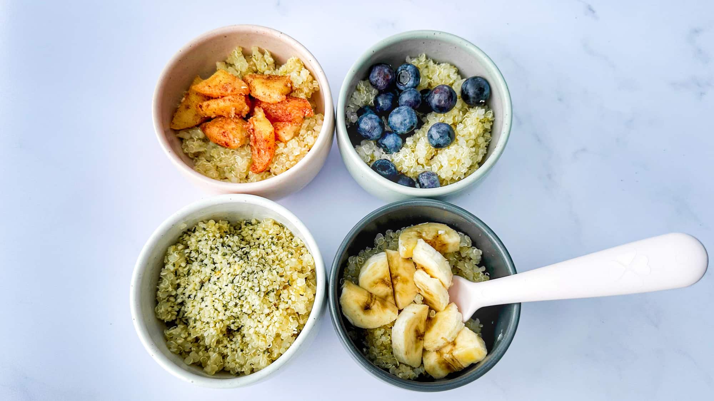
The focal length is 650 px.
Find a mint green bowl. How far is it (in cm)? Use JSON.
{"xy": [439, 54], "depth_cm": 37.9}
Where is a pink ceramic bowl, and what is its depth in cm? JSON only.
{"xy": [205, 66], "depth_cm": 37.9}
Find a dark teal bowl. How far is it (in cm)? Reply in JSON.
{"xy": [490, 259], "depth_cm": 34.9}
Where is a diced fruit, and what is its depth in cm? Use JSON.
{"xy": [260, 140], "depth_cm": 35.9}
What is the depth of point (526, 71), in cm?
42.1
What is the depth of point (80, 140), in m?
0.405
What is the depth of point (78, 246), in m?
0.393
